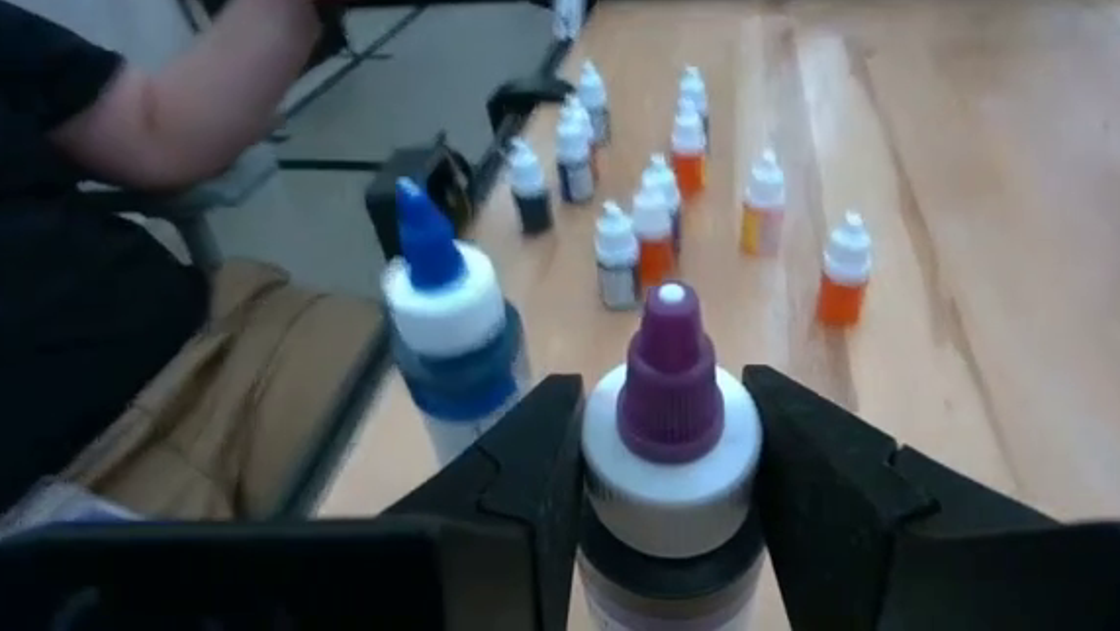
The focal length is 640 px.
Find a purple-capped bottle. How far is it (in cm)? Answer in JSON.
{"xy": [670, 422], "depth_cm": 8.2}
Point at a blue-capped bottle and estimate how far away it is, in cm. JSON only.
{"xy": [457, 336], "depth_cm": 15.5}
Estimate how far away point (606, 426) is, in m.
0.091
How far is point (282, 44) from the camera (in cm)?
59.5
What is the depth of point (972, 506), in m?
0.061
